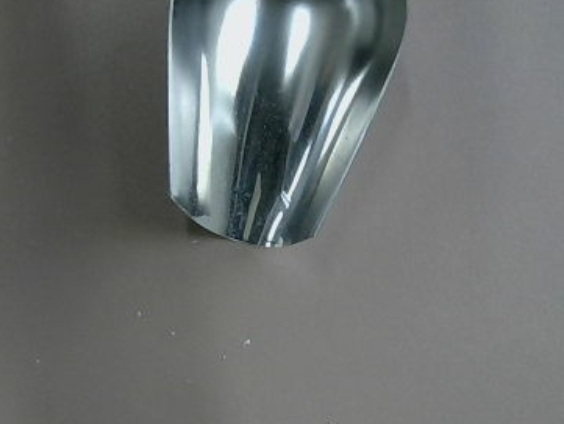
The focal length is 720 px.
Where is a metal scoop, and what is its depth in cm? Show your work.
Location: (282, 86)
Edge pixels: (167, 81), (388, 81)
Size in pixels = 388 − 167 = 221 px
Actual size ≈ 9.2 cm
Depth = focal length × actual size ÷ size in pixels = 720 × 9.2 ÷ 221 = 30.0 cm
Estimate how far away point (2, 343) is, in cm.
34.8
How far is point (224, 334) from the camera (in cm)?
34.3
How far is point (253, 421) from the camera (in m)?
0.34
